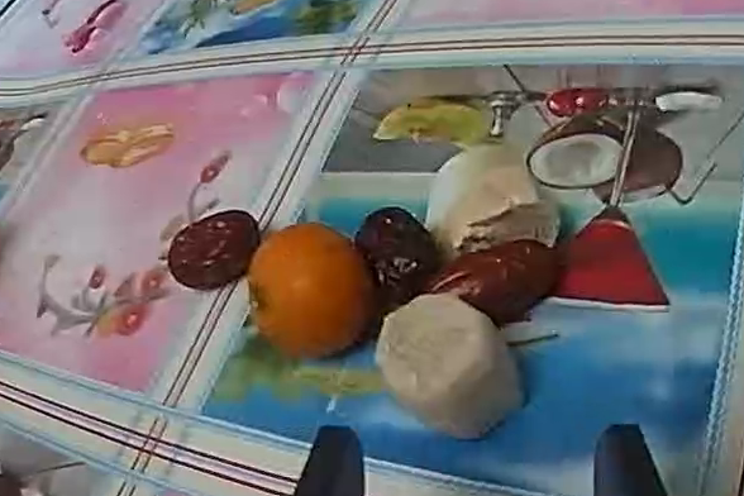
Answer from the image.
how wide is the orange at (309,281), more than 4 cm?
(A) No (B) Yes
(A)

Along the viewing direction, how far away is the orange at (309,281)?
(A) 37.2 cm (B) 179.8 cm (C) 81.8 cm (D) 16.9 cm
(D)

